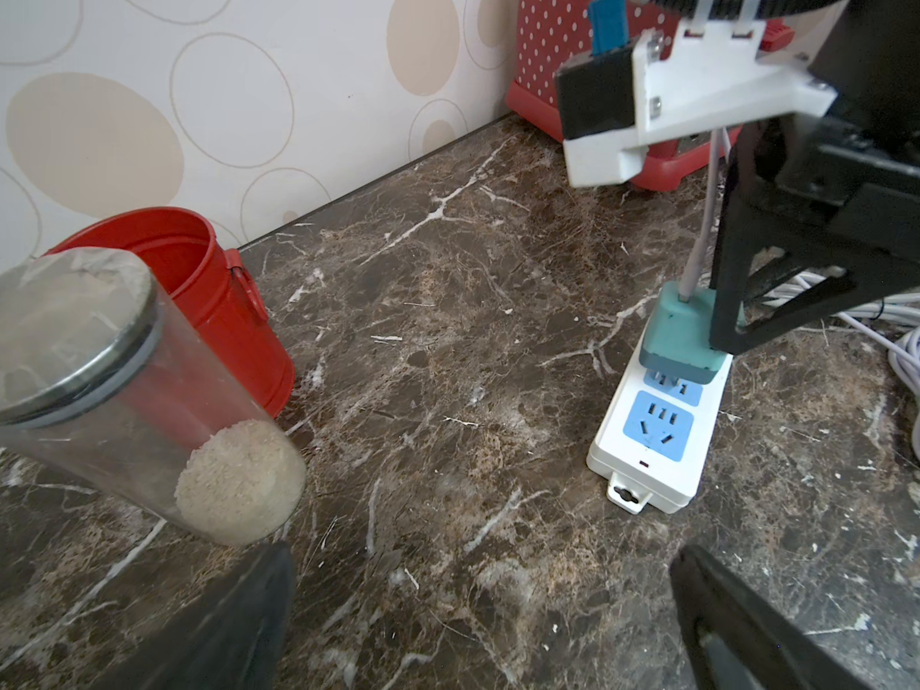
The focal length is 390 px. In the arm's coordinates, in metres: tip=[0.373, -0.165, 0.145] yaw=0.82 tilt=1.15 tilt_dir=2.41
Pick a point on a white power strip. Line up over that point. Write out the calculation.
White power strip: at (651, 447)
Where the gripper would land: (492, 625)
Offset right in the picture ~ 0.094 m
Offset up in the picture ~ 0.078 m
Picture right, in the arm's axes = (cos(yaw), sin(yaw)) = (cos(0.82), sin(0.82)) = (0.682, 0.731)
Picture up, in the arm's axes = (-sin(yaw), cos(yaw)) = (-0.731, 0.682)
Move = offset right * picture right + offset up * picture up = 0.094 * (0.682, 0.731) + 0.078 * (-0.731, 0.682) = (0.007, 0.122) m
Target = tip + move = (0.373, -0.165) + (0.007, 0.122) = (0.380, -0.043) m
Distance to move = sqrt(0.007**2 + 0.122**2) = 0.122 m
Lined up before moving (within 0.02 m)? 0.122 >= 0.02, so no
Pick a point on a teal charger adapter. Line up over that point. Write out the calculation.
Teal charger adapter: at (677, 353)
Where the gripper would land: (492, 625)
Offset right in the picture ~ 0.105 m
Offset up in the picture ~ 0.110 m
Picture right, in the arm's axes = (cos(yaw), sin(yaw)) = (cos(0.82), sin(0.82)) = (0.682, 0.731)
Picture up, in the arm's axes = (-sin(yaw), cos(yaw)) = (-0.731, 0.682)
Move = offset right * picture right + offset up * picture up = 0.105 * (0.682, 0.731) + 0.110 * (-0.731, 0.682) = (-0.009, 0.152) m
Target = tip + move = (0.373, -0.165) + (-0.009, 0.152) = (0.364, -0.013) m
Distance to move = sqrt((-0.009)**2 + 0.152**2) = 0.152 m
Lined up before moving (within 0.02 m)? 0.152 >= 0.02, so no
